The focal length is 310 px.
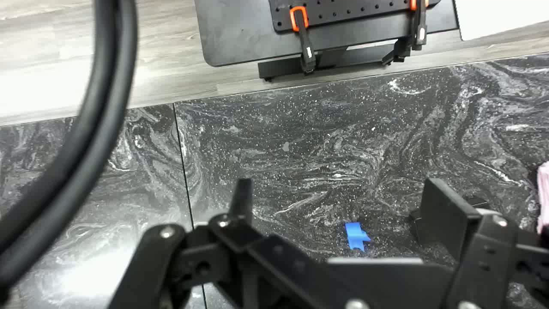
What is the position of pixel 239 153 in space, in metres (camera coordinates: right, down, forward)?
(-0.066, -0.003, 0.545)

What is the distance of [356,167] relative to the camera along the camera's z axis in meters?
0.546

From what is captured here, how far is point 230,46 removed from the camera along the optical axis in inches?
23.18

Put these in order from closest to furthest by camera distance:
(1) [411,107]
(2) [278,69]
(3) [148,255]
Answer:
(3) [148,255], (1) [411,107], (2) [278,69]

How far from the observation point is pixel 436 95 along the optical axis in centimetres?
52.6

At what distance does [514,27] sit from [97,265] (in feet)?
2.790

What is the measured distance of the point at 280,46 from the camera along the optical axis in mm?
582

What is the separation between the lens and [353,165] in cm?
54.5

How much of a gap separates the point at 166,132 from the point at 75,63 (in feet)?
3.756

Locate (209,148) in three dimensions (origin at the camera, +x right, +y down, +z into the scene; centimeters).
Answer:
(-11.7, -1.2, 54.6)

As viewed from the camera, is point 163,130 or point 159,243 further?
point 163,130

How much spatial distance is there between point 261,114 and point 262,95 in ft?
0.102

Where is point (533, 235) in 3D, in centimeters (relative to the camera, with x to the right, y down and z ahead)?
(9.3, 2.9, 11.4)

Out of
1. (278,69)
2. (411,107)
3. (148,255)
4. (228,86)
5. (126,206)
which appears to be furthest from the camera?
(228,86)

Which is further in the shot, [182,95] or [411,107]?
[182,95]

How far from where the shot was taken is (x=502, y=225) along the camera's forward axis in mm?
112

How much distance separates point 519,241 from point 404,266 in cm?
4.6

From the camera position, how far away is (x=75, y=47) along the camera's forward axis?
137.7 centimetres

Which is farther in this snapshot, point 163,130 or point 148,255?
point 163,130

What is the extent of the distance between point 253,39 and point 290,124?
0.595 feet

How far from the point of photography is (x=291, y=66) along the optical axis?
4.041ft

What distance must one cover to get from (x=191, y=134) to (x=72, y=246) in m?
0.307

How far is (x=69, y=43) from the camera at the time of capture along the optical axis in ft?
4.517
